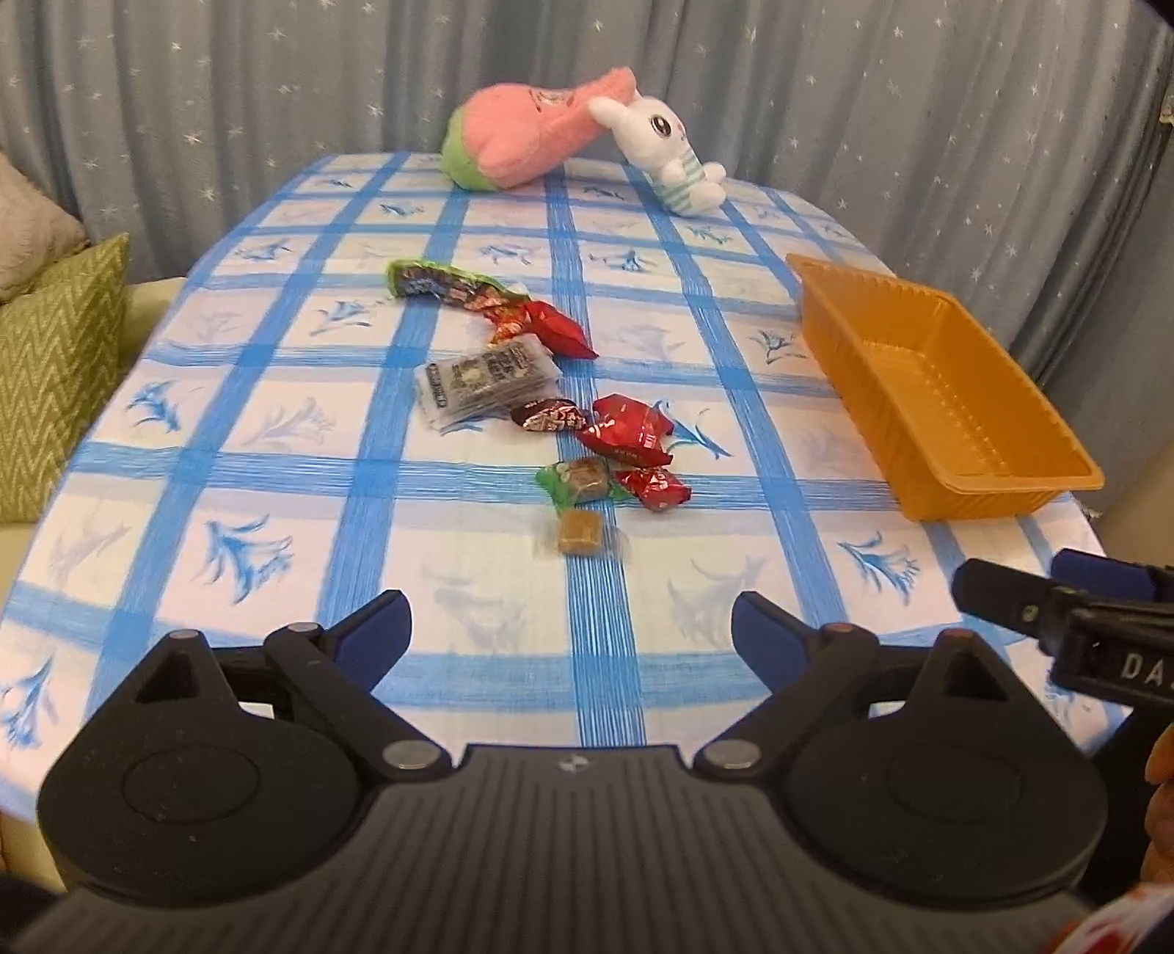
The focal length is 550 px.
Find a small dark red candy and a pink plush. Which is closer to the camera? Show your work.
Small dark red candy: at (552, 412), depth: about 30.9 cm
Pink plush: at (511, 133), depth: about 51.0 cm
Depths: 30.9 < 51.0
Closer to the camera: small dark red candy
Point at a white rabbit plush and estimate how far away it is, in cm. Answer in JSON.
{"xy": [650, 133], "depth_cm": 51.6}
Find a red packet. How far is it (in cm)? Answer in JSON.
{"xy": [629, 428], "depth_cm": 28.4}
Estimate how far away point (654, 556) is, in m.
0.270
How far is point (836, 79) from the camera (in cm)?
68.1
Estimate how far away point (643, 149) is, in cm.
52.9
